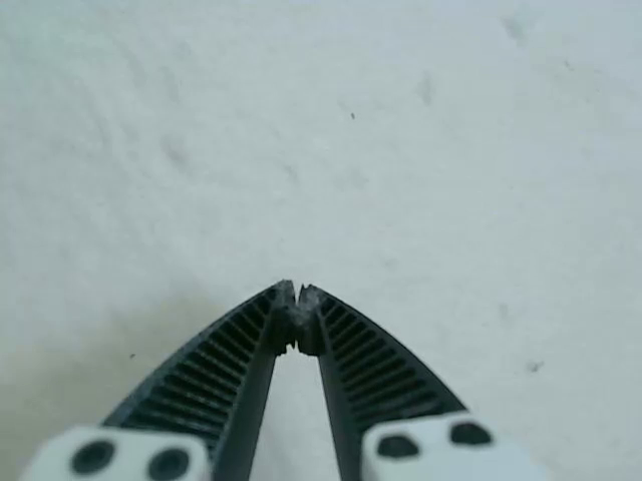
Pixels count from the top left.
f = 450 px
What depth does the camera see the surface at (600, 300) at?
24.5 cm
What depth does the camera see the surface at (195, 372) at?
10.0 cm
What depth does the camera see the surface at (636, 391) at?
23.8 cm
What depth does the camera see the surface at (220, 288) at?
20.8 cm
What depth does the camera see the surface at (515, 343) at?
23.0 cm
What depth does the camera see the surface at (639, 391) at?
23.8 cm
